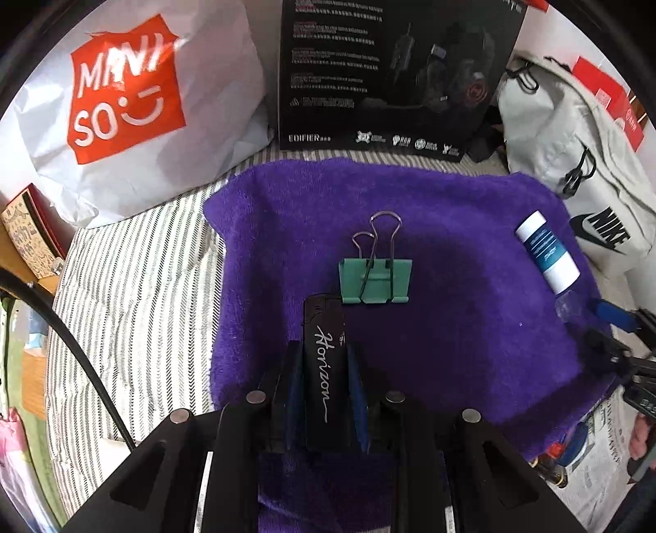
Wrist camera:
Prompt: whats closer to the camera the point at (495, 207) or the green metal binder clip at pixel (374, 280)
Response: the green metal binder clip at pixel (374, 280)

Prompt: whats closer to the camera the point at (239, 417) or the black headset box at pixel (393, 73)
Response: the point at (239, 417)

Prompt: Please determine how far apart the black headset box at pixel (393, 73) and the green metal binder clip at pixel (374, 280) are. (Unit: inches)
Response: roughly 7.0 inches

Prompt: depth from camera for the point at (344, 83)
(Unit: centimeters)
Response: roughly 15.9 centimeters

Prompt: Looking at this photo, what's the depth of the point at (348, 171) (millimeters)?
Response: roughly 160 millimeters

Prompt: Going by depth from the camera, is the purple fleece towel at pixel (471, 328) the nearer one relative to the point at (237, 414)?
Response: no

